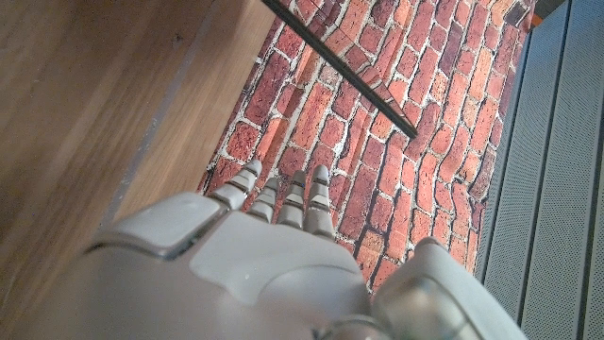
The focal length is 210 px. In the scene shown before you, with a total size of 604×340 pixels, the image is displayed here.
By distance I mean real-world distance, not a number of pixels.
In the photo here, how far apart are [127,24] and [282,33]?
49.2 centimetres

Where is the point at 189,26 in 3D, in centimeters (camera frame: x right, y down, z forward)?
(-12.6, -15.1, 22.7)

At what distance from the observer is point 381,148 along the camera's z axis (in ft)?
2.06

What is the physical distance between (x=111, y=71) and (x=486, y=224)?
72.73 inches

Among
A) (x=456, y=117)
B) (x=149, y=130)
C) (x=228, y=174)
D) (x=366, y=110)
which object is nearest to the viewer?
(x=149, y=130)

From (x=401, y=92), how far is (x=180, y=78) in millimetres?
613

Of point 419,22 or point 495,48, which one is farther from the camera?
point 495,48

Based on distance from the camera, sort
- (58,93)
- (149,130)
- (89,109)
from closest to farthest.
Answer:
(58,93) < (89,109) < (149,130)

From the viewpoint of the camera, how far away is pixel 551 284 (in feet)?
3.29

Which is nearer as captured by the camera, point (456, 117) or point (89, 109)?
point (89, 109)

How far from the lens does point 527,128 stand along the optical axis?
4.521ft

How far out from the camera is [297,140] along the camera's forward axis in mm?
560

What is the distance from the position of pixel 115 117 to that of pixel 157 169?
0.364 ft

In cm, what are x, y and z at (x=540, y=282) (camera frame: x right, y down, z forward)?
(116.3, 48.3, 104.1)

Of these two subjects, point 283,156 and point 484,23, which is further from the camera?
point 484,23

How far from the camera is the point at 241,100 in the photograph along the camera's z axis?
52.7 cm

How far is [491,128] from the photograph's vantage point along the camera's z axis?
0.73 metres

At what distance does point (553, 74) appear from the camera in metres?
1.35

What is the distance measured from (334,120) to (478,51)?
612 mm

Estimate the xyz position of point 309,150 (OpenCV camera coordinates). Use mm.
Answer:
(9, -67, 564)

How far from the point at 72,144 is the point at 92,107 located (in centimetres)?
2.8

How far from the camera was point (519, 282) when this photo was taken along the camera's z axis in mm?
1113

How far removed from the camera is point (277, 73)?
0.56 meters
